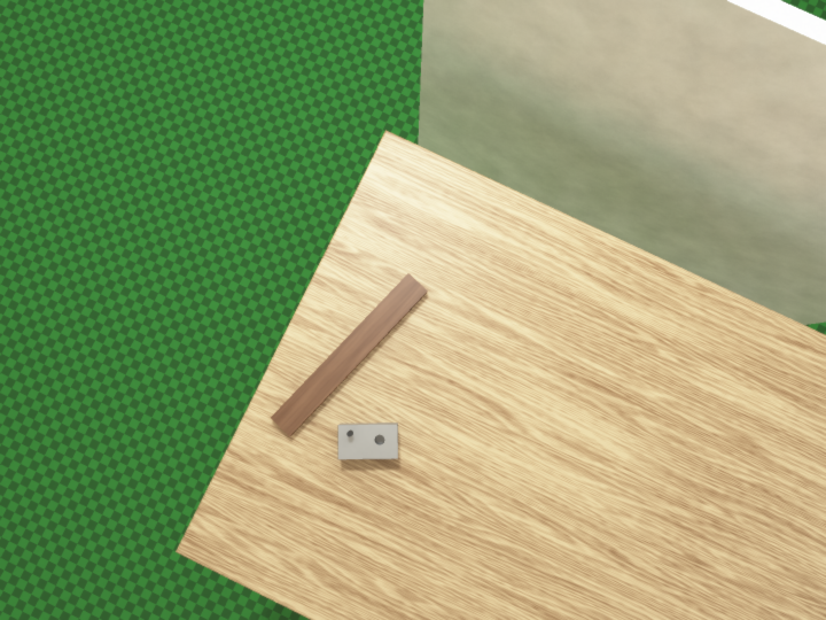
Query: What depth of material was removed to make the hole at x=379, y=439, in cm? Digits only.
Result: 2.1
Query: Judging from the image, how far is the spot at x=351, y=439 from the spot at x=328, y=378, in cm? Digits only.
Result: 8.2
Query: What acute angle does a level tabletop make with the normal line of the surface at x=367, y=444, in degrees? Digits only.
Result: 90
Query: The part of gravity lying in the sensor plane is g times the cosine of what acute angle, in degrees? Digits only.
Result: 84
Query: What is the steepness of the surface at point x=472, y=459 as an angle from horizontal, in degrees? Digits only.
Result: 0
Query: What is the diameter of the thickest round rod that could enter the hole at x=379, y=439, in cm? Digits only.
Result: 1.2
